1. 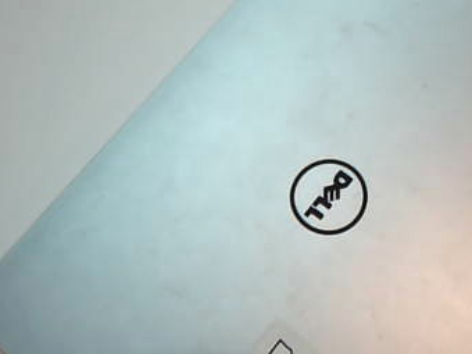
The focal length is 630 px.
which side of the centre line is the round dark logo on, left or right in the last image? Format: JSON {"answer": "right"}
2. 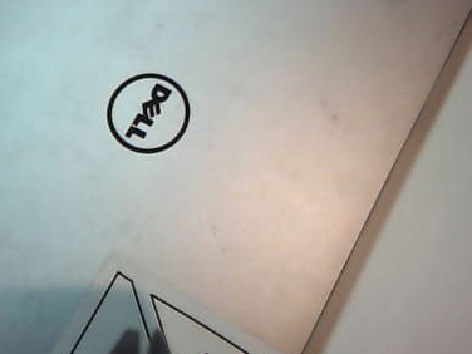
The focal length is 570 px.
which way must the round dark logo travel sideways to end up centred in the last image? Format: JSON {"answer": "right"}
